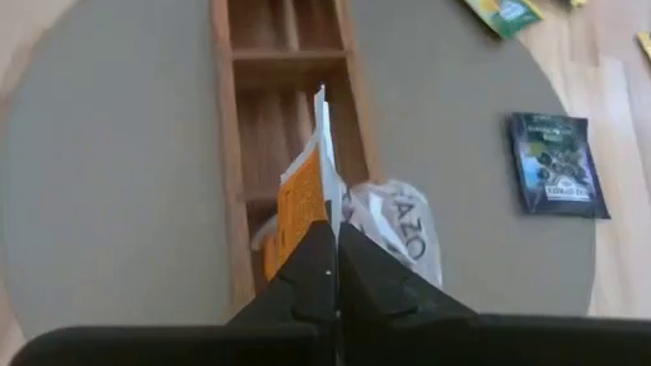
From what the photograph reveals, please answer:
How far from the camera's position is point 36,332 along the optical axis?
192 mm

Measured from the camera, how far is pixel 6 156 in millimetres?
212

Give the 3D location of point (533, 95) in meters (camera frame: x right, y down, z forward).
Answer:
(0.155, -0.066, 0.319)

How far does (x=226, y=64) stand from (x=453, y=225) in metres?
0.170

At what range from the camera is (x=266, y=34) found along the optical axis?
0.873 ft

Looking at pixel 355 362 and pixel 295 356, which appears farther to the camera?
pixel 355 362

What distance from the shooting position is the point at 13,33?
0.763ft

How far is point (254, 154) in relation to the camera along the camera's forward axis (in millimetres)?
240

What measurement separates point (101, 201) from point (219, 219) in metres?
0.065

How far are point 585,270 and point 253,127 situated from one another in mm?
235

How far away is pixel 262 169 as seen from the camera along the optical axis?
0.782 feet

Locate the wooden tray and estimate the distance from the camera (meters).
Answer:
(229, 130), 0.199 meters

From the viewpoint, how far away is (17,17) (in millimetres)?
236

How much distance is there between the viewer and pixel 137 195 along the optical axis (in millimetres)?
224

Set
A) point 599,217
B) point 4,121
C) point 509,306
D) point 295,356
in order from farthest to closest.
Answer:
point 599,217
point 509,306
point 4,121
point 295,356

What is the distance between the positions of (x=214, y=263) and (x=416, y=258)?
11.5cm

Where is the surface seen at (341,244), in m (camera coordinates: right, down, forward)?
(0.003, 0.013, 0.092)

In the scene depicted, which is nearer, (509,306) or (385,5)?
(509,306)

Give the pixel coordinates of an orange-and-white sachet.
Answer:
(305, 198)
